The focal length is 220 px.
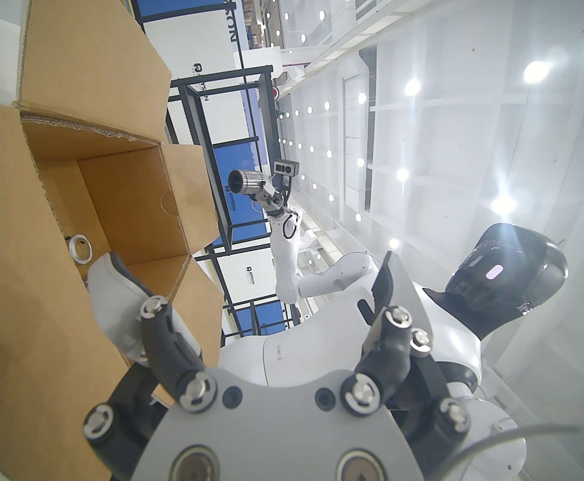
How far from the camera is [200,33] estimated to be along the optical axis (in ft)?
7.04

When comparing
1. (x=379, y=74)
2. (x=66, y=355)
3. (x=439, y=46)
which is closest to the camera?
(x=66, y=355)

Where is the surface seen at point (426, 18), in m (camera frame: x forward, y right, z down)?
(3.749, 2.848, -4.377)

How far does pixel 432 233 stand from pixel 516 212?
145.6 cm

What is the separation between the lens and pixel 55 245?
0.14 m

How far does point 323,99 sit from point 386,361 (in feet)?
28.03

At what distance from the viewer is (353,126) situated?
6.31 m

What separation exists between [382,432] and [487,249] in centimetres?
59.7

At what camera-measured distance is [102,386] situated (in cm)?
14.4

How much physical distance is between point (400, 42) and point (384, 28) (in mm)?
464

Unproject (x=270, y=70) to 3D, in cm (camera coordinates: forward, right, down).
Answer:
(78.7, -3.2, -65.0)

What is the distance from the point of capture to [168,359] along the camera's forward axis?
0.08 m

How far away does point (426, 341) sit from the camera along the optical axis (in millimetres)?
80

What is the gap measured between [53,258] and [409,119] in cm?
616.2

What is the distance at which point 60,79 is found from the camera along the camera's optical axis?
0.460ft

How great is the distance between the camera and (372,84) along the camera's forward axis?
543.9 centimetres

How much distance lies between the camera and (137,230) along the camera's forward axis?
437 millimetres

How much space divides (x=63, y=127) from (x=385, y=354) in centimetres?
27.8

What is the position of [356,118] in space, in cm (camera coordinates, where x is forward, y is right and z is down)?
(611.7, 222.4, -362.9)

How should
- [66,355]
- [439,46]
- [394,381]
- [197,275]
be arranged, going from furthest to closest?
1. [439,46]
2. [197,275]
3. [66,355]
4. [394,381]

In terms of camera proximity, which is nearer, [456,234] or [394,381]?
[394,381]

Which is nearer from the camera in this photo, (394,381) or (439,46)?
(394,381)
